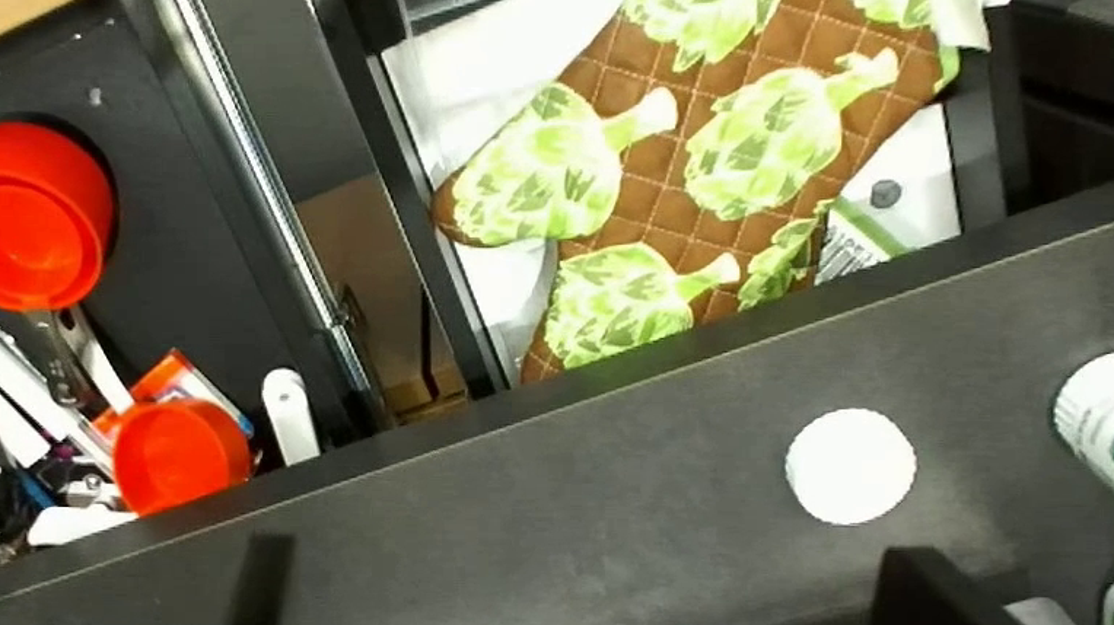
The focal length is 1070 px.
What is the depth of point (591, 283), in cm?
52.8
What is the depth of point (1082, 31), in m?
0.501
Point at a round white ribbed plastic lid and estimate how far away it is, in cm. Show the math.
Pixel: (852, 462)
Endpoints: (807, 510), (893, 424)
Size in the image = sqrt((893 - 807)**2 + (510 - 424)**2) = 122 px
True size ~ 5.4 cm
Depth = focal length * true size / size in the image = 1070 * 5.4 / 122 = 47.4 cm
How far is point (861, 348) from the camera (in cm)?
46.4
